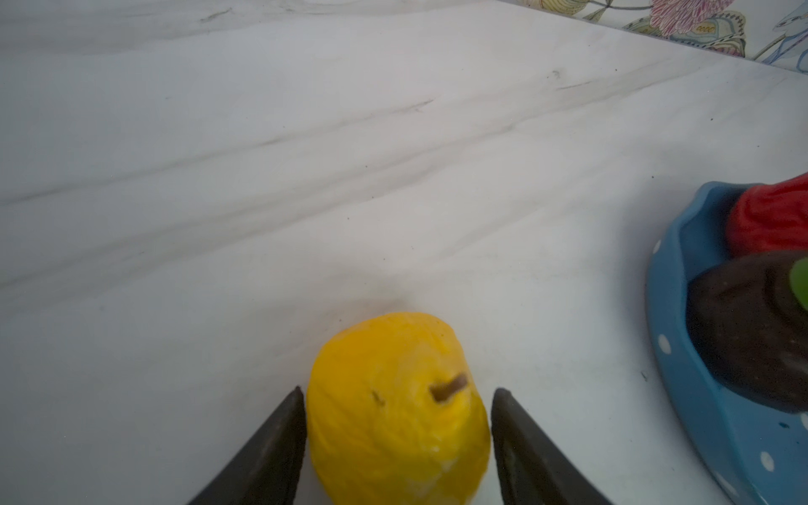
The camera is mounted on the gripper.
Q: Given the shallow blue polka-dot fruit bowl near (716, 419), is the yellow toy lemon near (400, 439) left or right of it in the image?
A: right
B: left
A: B
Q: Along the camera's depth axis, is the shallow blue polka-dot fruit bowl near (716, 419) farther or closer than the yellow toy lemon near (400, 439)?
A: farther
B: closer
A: A
